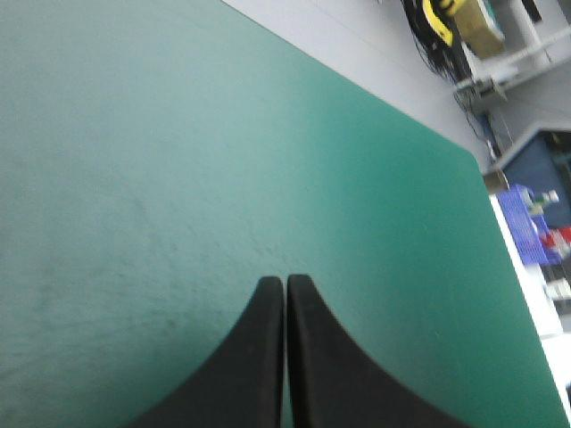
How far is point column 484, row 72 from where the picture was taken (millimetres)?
roughly 4380 millimetres
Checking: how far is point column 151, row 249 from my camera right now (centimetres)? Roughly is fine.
roughly 30 centimetres
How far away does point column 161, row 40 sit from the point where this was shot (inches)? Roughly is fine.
roughly 15 inches
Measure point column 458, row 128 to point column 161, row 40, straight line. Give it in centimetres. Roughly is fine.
roughly 380 centimetres
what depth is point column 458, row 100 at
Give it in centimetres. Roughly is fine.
roughly 413 centimetres
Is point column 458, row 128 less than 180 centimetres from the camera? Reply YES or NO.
NO
